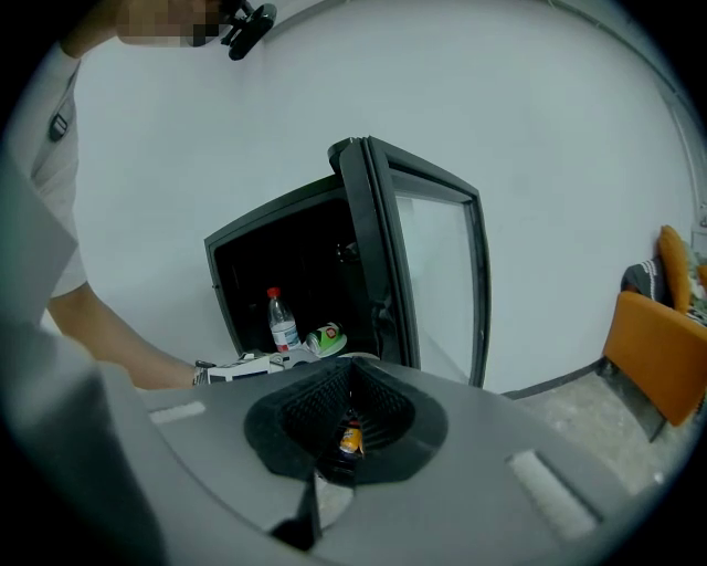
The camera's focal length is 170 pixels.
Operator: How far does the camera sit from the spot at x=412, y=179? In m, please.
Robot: 0.177 meters.
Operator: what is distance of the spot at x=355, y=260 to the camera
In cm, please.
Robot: 25.9 centimeters.
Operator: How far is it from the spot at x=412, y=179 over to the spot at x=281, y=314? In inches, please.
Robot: 15.4 inches.
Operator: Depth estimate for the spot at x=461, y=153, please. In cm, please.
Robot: 45.8 centimeters.
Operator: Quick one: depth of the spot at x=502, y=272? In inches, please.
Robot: 18.9 inches.
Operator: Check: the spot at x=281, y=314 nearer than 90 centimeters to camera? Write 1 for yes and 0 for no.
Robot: 1
